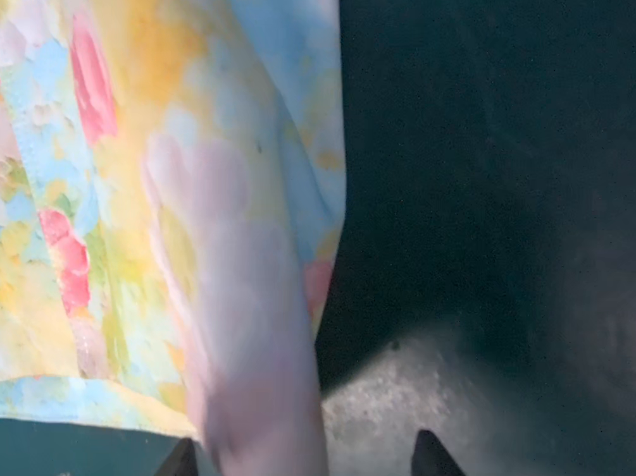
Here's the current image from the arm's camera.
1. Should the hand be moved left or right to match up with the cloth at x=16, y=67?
Left.
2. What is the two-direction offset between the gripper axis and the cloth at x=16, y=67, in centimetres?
10.3 cm to the left, 6.8 cm up.
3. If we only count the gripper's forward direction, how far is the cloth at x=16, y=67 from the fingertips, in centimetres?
About 10.2 cm.
